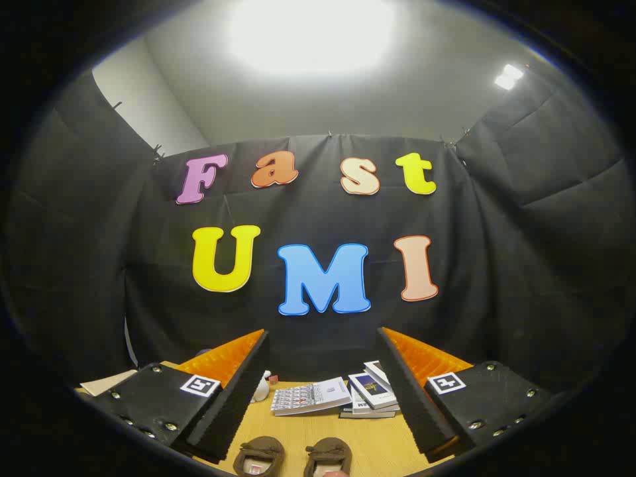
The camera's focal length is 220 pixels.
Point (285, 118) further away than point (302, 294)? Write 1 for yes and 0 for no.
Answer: 1
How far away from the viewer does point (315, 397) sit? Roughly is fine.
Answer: About 0.47 m.
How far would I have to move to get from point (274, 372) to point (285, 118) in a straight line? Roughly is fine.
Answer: About 2.65 m apart.
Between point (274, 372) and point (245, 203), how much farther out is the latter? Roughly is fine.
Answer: Looks like 0.25 m.
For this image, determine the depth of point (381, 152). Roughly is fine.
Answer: Depth: 1.04 m.
